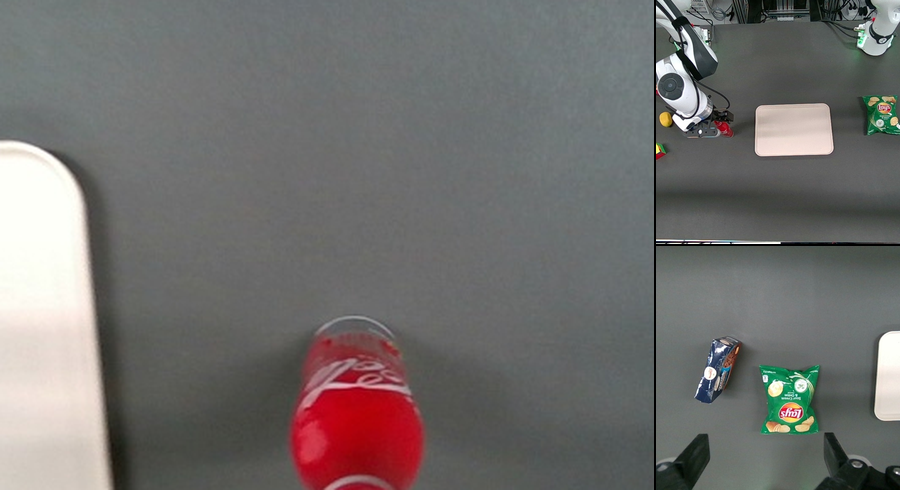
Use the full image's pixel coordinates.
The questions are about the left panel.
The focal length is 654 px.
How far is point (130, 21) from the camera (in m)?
0.329
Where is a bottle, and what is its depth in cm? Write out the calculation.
Location: (357, 443)
Endpoints: (291, 457), (423, 457)
Span in the image = 423 − 291 = 132 px
Physical span ≈ 4.9 cm
Distance = focal length × physical span / span in the image = 654 × 4.9 / 132 = 24.3 cm
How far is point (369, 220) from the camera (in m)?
0.347
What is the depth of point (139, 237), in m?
0.351
